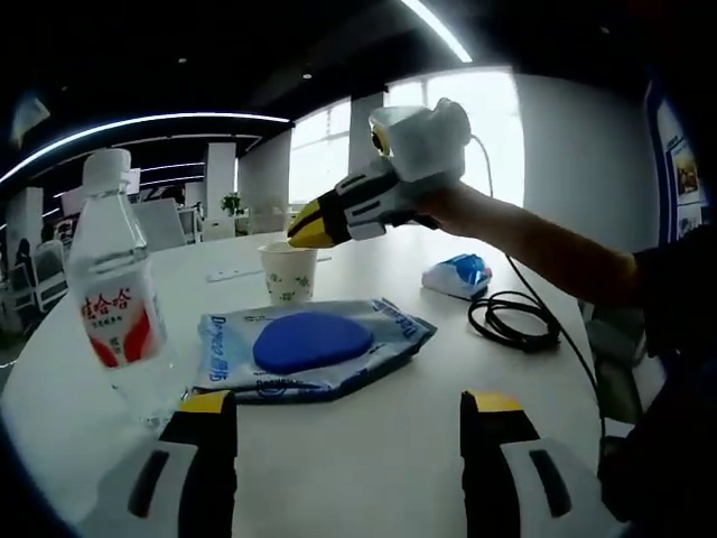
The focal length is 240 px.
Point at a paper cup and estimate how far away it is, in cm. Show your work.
Position in the image: (289, 275)
Endpoints: (266, 274), (315, 269)
Size in the image = √((315 - 266)² + (274 - 269)²) = 49 px
True size ≈ 5.8 cm
Distance = focal length × true size / size in the image = 240 × 5.8 / 49 = 28.4 cm
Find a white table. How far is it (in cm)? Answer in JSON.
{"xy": [370, 471], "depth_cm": 10.5}
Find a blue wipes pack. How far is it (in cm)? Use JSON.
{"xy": [308, 348], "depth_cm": 20.0}
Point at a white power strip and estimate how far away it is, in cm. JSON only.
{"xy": [235, 272], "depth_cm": 44.3}
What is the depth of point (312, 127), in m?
3.734
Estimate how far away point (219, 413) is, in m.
0.076
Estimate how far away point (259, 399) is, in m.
0.153
